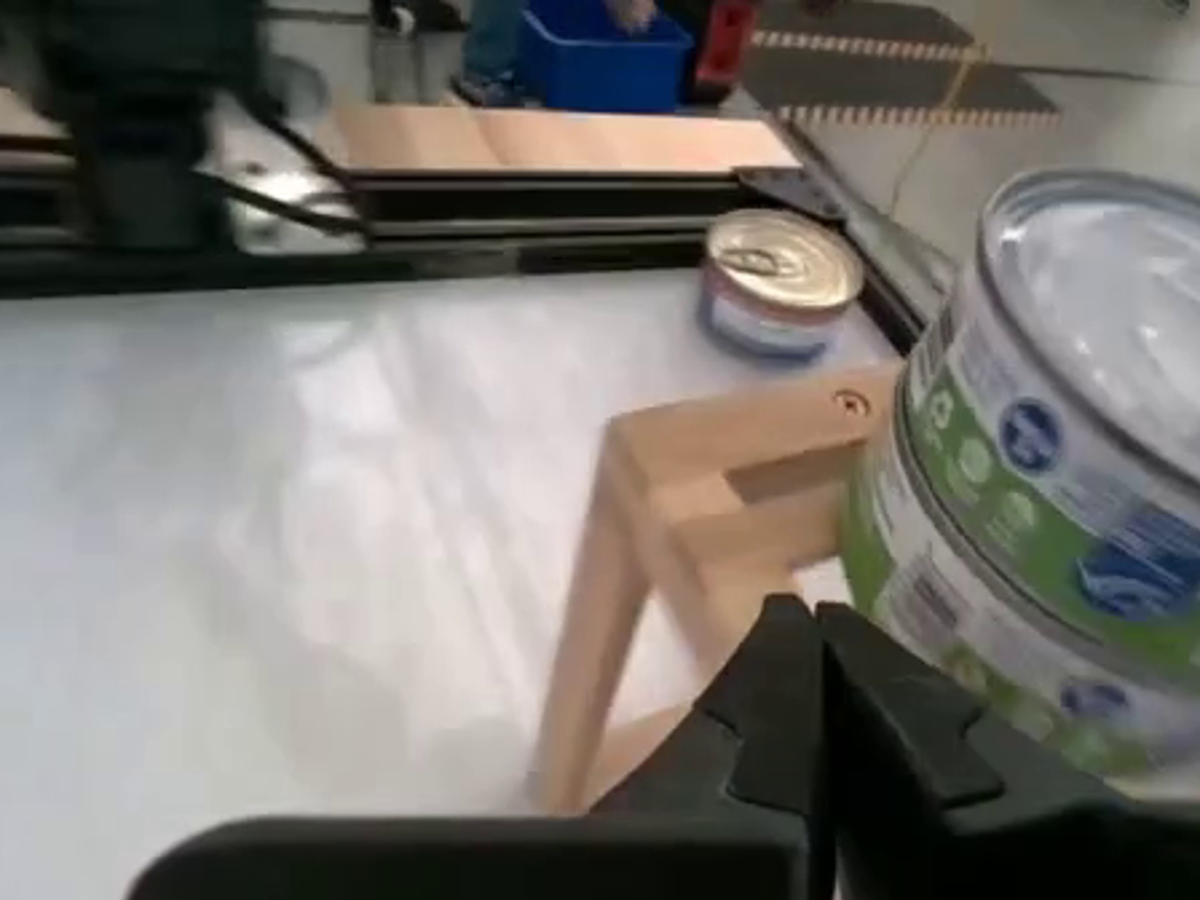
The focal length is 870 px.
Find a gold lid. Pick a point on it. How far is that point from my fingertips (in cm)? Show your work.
Where the fingertips would meet: at (813, 633), depth: about 10.9 cm
Gold lid: at (775, 253), depth: about 47.0 cm
Ahead = object depth - fingertip depth = 47.0 - 10.9 = 36.1 cm
Right of the fingertips: about 1.4 cm
Down from the fingertips: about -14.5 cm
Total distance = sqrt(ahead^2 + right^2 + down^2) = sqrt(36.1^2 + 1.4^2 + (-14.5)^2) = 38.9 cm
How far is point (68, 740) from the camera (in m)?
0.256
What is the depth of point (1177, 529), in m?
0.100
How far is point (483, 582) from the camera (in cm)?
33.4
